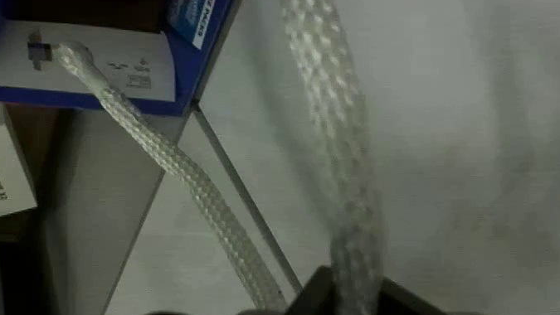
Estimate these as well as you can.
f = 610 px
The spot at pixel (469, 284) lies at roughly 23.2 cm from the camera.
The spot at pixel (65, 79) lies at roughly 41.2 cm from the camera.
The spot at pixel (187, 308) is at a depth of 41.2 cm.
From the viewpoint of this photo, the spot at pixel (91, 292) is 57.2 cm away.
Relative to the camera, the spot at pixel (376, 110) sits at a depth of 29.0 cm.
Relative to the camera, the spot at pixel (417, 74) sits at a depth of 27.3 cm.
